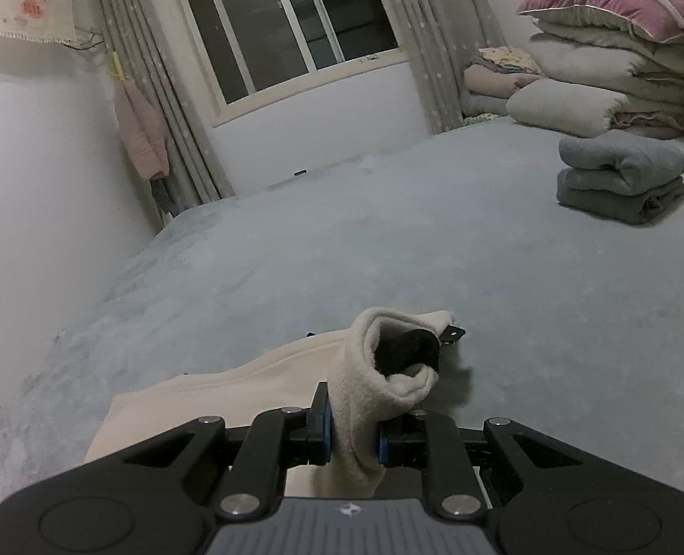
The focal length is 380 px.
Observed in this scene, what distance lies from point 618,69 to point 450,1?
189.8 centimetres

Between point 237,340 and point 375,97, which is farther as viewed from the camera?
point 375,97

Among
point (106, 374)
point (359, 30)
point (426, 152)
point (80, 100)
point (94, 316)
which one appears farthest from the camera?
point (359, 30)

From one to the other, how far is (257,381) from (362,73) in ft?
7.989

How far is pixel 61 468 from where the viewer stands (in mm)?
285

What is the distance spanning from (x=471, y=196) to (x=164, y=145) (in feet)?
6.915

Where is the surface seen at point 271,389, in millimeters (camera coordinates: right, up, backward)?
(-60, -93, -304)

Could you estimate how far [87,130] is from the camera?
1.846 m

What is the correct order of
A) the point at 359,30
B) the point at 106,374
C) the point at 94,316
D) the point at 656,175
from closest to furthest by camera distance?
1. the point at 656,175
2. the point at 106,374
3. the point at 94,316
4. the point at 359,30

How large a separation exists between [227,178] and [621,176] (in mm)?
2440

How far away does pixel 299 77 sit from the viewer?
2.285m

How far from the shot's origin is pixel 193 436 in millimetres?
80

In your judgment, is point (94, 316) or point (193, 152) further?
point (193, 152)

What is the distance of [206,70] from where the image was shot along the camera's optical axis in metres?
2.228

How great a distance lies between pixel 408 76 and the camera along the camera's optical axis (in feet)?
7.436

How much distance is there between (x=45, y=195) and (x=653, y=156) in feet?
7.134

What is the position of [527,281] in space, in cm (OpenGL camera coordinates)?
(18.1, -0.1, -33.7)

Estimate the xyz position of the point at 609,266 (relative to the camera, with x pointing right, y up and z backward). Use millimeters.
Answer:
(267, 16, -307)

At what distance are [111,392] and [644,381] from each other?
542 millimetres

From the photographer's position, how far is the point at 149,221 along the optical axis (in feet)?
7.807

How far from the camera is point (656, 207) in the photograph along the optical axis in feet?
1.146

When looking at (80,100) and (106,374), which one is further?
(80,100)

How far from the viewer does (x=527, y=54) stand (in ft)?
5.492
